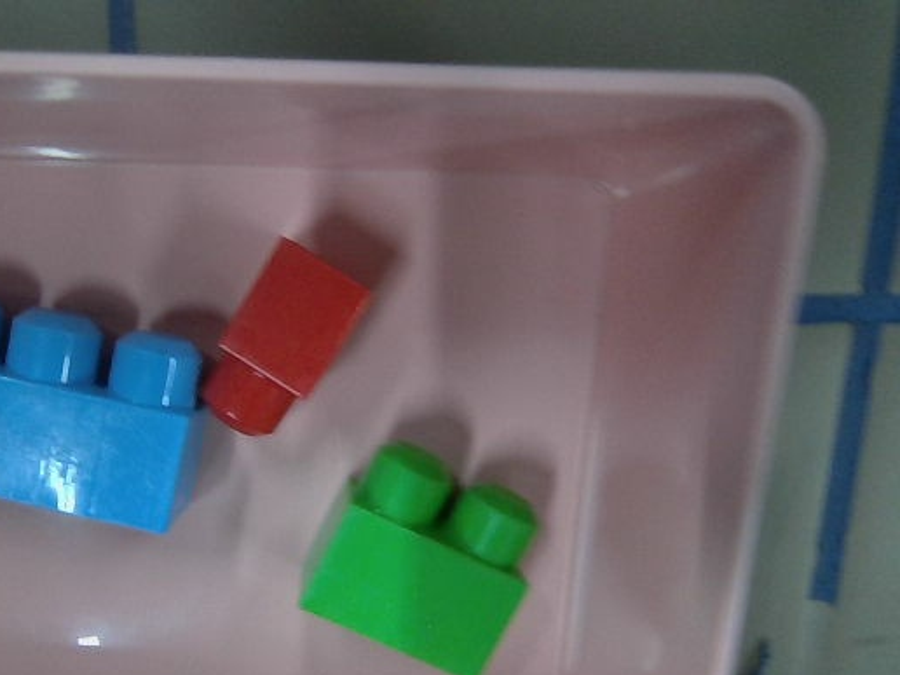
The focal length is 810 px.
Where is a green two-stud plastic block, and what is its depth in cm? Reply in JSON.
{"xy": [414, 562], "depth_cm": 24.6}
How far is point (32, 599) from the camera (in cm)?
28.8
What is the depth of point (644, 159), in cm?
21.5
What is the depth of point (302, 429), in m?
0.27
